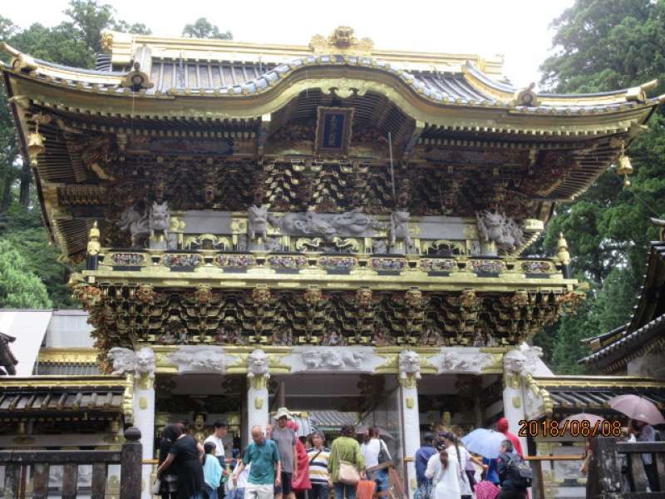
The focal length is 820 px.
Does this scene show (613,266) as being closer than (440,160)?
No

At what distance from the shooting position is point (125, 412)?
47.2 feet

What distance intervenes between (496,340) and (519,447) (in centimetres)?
563

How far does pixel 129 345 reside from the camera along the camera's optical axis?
638 inches

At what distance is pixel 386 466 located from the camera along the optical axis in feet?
41.0

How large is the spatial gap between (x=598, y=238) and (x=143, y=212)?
64.1 feet

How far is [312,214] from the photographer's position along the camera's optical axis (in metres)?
17.7

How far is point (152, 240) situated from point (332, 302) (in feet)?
12.6

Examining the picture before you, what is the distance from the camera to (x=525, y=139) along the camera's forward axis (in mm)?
17172

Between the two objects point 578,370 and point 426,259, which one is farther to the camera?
point 578,370

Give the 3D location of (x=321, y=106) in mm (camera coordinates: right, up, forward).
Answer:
(-230, 2934, 16844)

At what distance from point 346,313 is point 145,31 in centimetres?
3507

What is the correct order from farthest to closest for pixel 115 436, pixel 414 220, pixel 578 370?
pixel 578 370, pixel 414 220, pixel 115 436

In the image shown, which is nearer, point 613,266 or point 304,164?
point 304,164

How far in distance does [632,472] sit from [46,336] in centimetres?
2449

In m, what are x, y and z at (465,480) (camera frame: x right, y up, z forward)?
(1.78, -3.10, 11.05)

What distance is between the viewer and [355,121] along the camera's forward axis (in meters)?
17.4

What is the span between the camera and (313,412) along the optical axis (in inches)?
813

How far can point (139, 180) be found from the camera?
16797 millimetres

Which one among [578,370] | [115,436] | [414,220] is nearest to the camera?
[115,436]

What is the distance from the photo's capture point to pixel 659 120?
2983 centimetres

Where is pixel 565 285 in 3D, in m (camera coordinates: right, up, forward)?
(4.69, -0.73, 16.58)

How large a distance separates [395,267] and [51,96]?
7150mm
